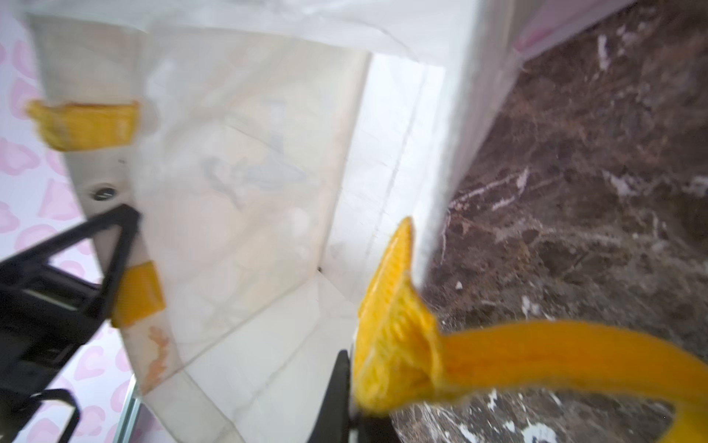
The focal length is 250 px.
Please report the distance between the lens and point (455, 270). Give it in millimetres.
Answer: 345 mm.
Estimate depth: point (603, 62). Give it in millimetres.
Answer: 247 mm.
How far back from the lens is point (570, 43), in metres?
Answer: 0.282 m.
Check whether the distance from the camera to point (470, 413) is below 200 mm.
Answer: No.
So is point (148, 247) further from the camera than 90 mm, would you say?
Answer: Yes.
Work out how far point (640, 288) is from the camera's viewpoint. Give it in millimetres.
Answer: 187 mm.
